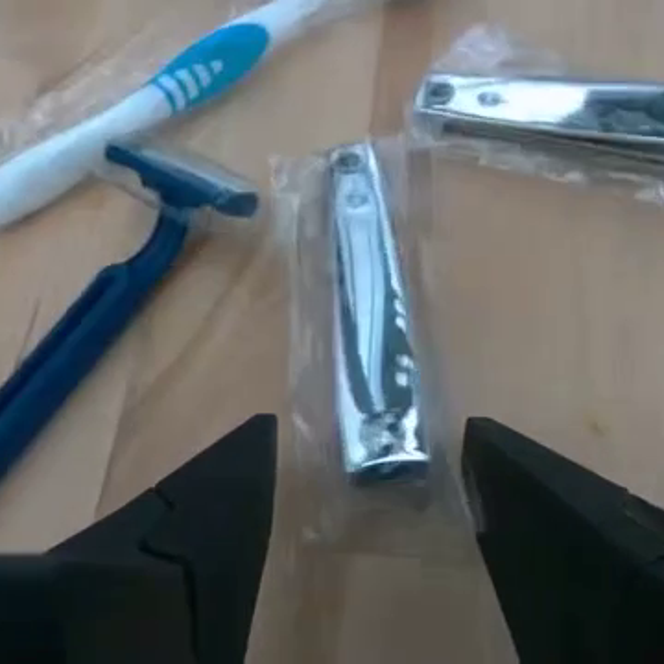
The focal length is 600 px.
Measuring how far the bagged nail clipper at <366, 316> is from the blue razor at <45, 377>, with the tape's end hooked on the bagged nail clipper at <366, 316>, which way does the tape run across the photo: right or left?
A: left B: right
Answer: A
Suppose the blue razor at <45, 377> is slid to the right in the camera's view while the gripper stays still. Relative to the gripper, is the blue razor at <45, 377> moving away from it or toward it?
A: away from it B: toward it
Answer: B
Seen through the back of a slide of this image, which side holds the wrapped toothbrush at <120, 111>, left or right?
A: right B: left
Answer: A
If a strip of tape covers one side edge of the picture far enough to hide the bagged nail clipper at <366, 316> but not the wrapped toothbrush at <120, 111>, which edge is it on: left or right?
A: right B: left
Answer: A
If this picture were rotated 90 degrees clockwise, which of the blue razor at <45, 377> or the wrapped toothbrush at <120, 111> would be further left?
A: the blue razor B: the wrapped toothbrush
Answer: A
